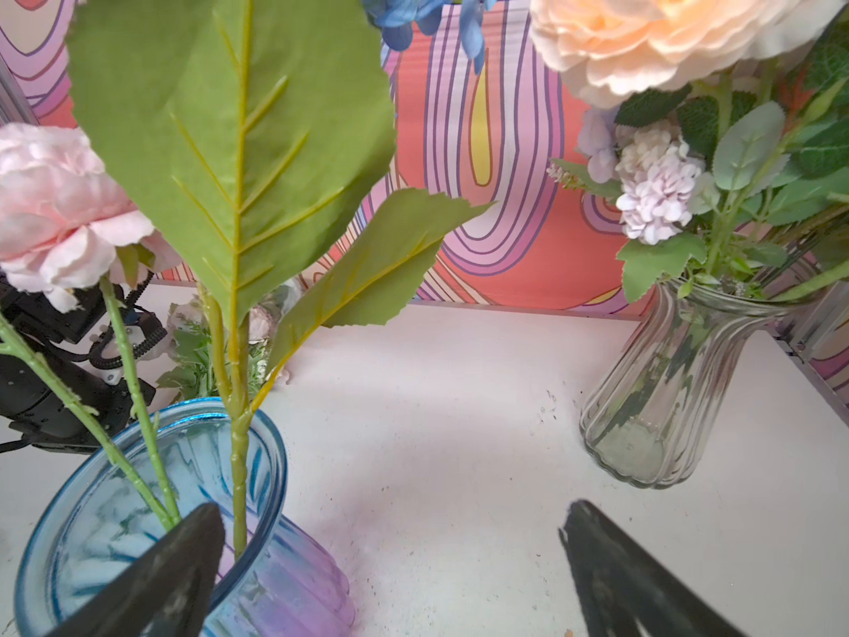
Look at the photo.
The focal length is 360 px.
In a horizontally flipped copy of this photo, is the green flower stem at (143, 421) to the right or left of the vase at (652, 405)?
right
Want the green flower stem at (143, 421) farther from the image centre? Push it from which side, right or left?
right
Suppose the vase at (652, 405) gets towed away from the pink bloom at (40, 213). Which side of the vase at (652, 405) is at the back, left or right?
left
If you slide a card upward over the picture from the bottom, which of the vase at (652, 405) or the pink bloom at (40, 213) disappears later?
the pink bloom
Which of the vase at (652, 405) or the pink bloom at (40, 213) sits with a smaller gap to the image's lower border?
the vase
